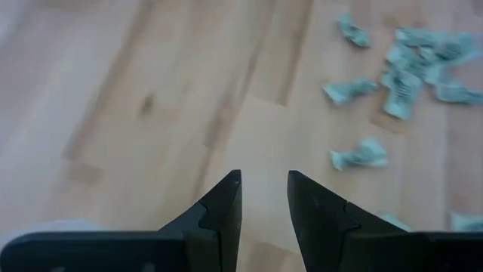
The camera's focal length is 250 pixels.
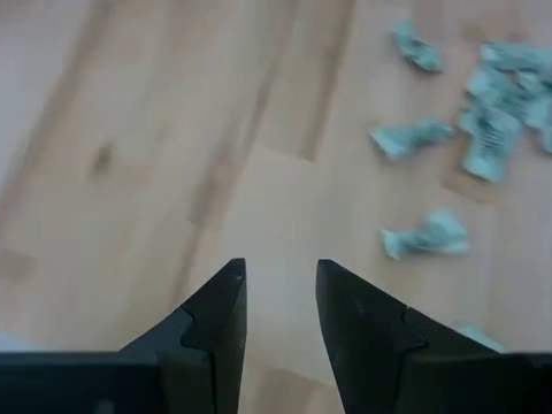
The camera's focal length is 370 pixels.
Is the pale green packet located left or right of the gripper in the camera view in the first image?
right
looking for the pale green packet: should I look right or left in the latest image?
right
